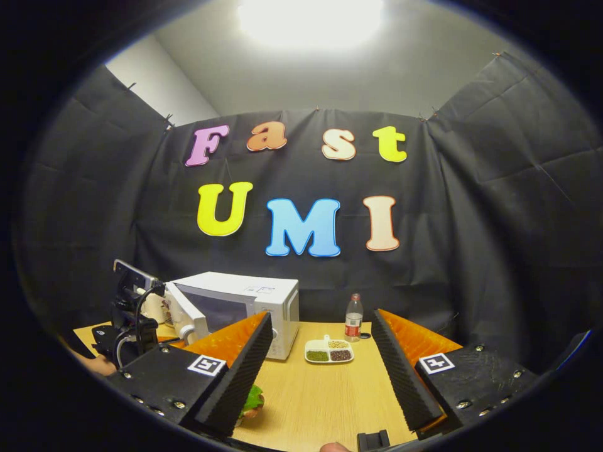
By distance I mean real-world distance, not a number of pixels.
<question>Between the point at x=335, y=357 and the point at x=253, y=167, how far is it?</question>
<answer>39.5 inches</answer>
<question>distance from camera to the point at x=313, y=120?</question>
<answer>40.1 inches</answer>
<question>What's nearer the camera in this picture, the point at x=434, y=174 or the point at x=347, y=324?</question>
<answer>The point at x=347, y=324</answer>
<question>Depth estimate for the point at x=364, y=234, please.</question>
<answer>34.1 inches</answer>
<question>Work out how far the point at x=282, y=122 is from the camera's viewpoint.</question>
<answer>40.5 inches</answer>
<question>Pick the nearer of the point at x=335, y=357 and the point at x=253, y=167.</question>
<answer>The point at x=335, y=357</answer>
